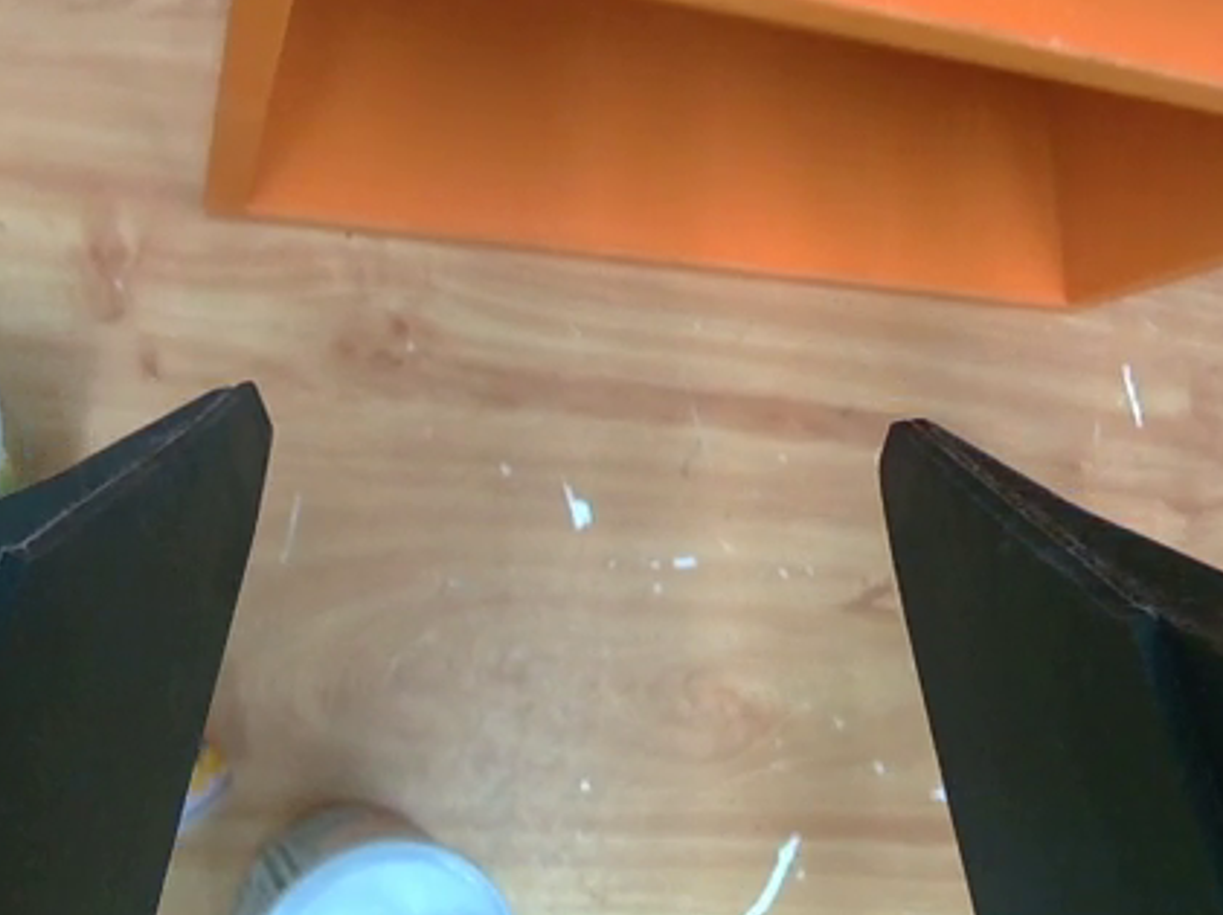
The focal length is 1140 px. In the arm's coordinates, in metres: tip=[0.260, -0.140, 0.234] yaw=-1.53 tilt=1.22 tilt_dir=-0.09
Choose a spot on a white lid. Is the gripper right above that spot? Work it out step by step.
White lid: at (393, 910)
Going straight down, the gripper lands at: (321, 567)
Offset right in the image ≈ 0.016 m
Offset up in the image ≈ -0.085 m
Image right, in the arm's axes = (cos(yaw), sin(yaw)) = (cos(-1.53), sin(-1.53)) = (0.041, -0.999)
Image up, in the arm's axes = (-sin(yaw), cos(yaw)) = (0.999, 0.041)
Move = offset right · image right + offset up · image up = 0.016 · (0.041, -0.999) + (-0.085) · (0.999, 0.041) = (-0.084, -0.019) m
Goal = tip + move = (0.260, -0.140) + (-0.084, -0.019) = (0.176, -0.159) m
Length of the move = √((-0.084)² + (-0.019)²) = 0.086 m
Lined up (within 0.02 m)? 0.086 ≥ 0.02, so no
